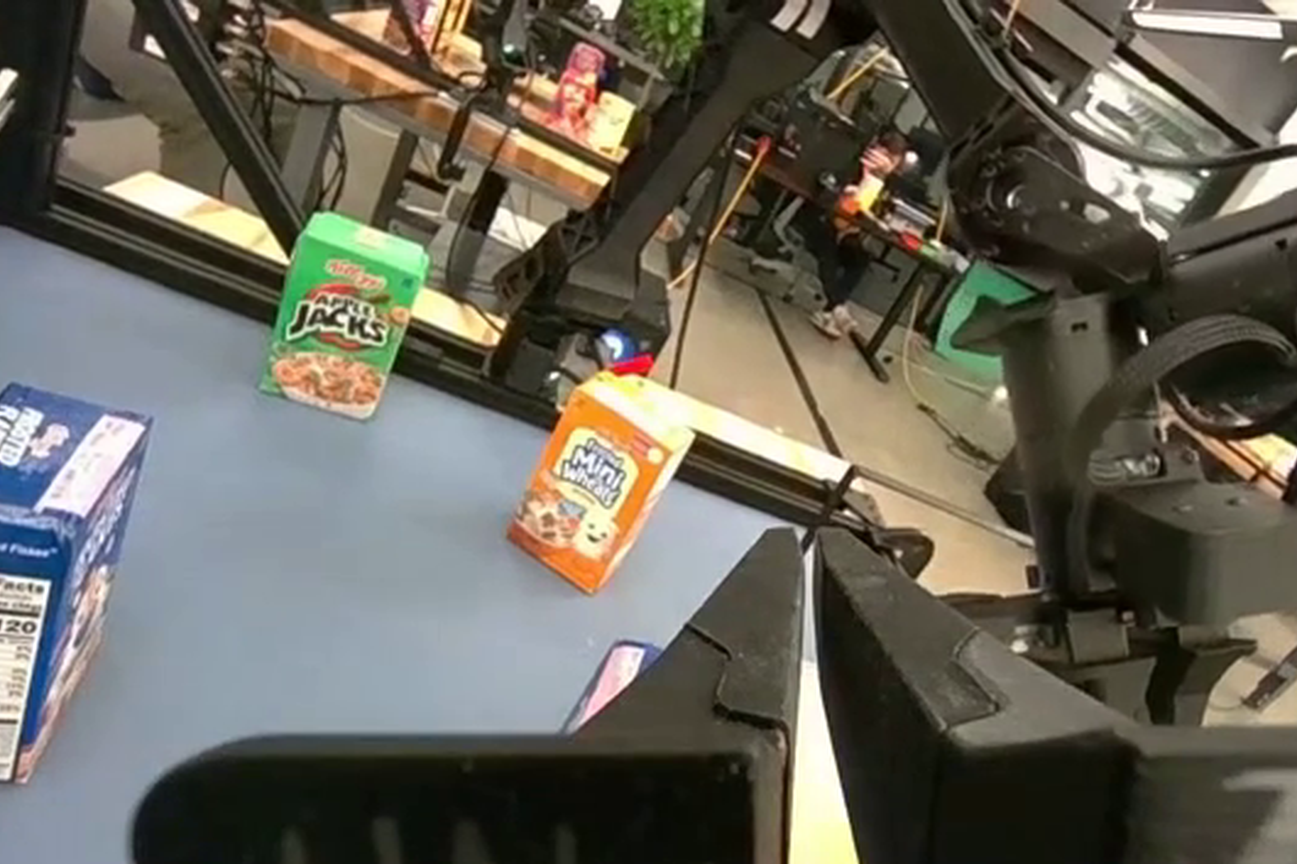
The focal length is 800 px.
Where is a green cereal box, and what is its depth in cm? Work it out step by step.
Position in the image: (356, 268)
Opposite edges: (308, 402), (373, 228)
Size in pixels = √((373 - 308)² + (402 - 228)²) = 186 px
Real size ≈ 12.9 cm
Distance from the camera = focal length · real size / size in pixels = 800 · 12.9 / 186 = 55.5 cm
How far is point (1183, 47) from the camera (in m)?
4.442
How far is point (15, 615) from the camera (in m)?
0.268
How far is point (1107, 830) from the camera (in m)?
0.036
